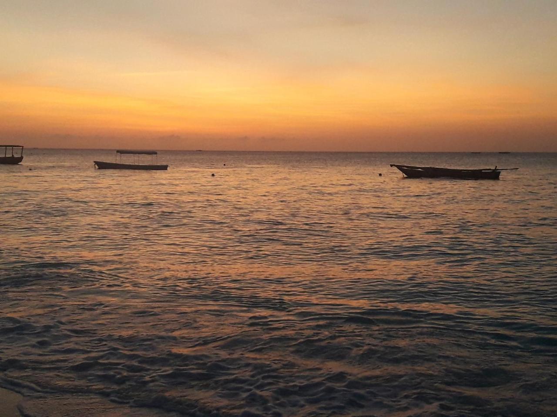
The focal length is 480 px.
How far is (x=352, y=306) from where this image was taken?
35.2ft

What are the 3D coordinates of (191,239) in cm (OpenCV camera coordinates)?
(-362, 128, 2003)

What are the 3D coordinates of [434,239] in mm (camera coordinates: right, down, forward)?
(6563, 1323, 20125)

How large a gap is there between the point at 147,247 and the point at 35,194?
90.2ft

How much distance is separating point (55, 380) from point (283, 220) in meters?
19.8

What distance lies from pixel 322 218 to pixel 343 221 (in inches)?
75.9

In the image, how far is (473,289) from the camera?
12.3m

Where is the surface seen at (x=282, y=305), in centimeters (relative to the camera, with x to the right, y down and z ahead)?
(9, 218, 1081)

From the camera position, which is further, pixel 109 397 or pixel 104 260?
pixel 104 260

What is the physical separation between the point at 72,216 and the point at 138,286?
16470 mm

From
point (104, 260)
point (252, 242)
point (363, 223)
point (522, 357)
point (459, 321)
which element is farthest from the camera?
point (363, 223)

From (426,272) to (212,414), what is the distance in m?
9.59

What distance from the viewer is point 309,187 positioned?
55.4 m

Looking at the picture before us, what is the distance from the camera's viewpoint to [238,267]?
14602 mm

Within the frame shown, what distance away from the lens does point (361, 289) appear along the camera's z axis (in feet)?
39.9

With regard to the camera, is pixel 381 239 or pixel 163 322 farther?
pixel 381 239

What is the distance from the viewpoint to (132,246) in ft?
58.6

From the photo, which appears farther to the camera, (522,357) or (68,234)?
(68,234)

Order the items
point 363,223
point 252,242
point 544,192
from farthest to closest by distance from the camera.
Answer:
point 544,192
point 363,223
point 252,242

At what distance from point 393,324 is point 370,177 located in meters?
69.6

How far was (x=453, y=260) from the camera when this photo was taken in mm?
15891

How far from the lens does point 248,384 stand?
6.96 metres

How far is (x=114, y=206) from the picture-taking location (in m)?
32.7
